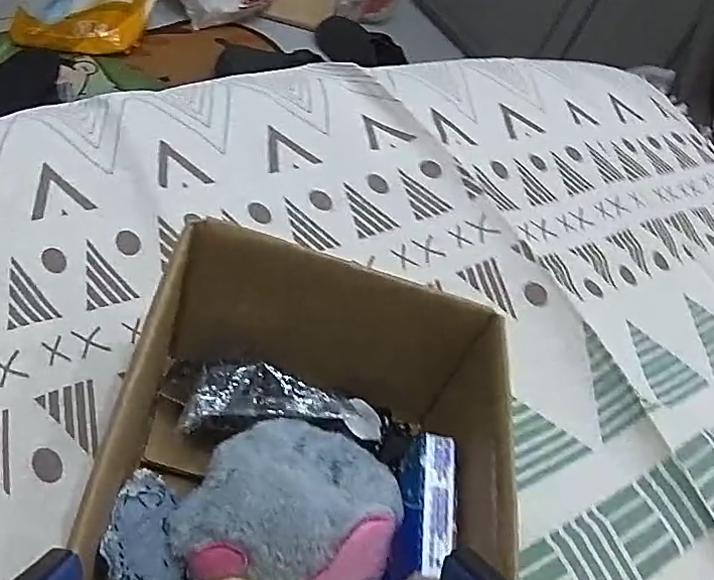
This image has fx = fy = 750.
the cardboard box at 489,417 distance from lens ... 31.3 centimetres
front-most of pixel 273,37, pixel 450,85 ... pixel 450,85
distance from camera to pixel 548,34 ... 147.5 centimetres
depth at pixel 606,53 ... 137.4 centimetres
